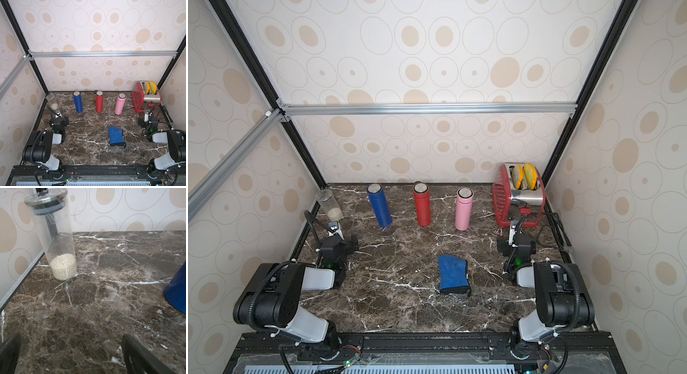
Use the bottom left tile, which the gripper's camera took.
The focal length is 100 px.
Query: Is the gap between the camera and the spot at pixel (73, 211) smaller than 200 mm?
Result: No.
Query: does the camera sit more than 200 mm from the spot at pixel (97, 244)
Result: Yes.
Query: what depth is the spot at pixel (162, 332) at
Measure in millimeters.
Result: About 178 mm.
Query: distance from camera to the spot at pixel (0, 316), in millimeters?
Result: About 178 mm.
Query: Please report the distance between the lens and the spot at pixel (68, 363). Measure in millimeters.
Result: About 143 mm.
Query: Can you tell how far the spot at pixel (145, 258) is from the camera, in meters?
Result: About 0.287 m.
